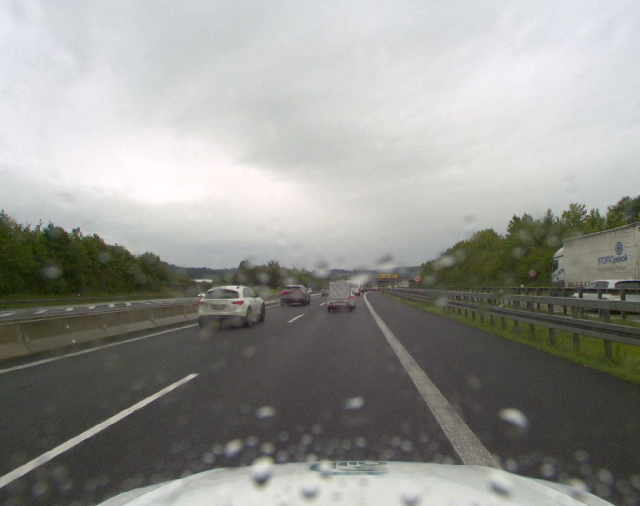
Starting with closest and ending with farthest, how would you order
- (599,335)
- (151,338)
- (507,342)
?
(599,335)
(507,342)
(151,338)

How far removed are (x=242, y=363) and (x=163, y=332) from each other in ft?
27.0

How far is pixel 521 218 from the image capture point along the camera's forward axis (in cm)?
7744

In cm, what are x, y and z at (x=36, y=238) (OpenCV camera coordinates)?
(-4118, -200, 7081)

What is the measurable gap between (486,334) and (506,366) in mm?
5908

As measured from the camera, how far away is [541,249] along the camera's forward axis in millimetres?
57697

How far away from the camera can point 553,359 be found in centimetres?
897

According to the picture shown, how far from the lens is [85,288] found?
77720 millimetres

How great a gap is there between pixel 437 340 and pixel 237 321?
26.0ft

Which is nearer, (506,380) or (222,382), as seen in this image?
(506,380)

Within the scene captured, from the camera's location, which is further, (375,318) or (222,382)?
(375,318)

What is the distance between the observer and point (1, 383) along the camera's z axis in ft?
25.9

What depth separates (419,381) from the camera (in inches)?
281

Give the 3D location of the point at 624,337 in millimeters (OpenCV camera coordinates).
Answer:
(5349, 1462, 7864)

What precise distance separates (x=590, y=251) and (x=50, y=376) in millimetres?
27607

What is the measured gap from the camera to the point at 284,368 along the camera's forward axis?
871 centimetres

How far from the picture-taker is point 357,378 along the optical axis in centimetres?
748

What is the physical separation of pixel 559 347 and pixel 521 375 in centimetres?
426

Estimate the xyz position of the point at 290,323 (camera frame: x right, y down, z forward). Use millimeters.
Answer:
(-1193, 2920, 19454)

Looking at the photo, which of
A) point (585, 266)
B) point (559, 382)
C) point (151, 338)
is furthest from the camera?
point (585, 266)

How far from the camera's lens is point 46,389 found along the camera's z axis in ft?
24.5

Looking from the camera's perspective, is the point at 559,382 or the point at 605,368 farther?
the point at 605,368

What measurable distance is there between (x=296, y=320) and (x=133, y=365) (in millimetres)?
12204
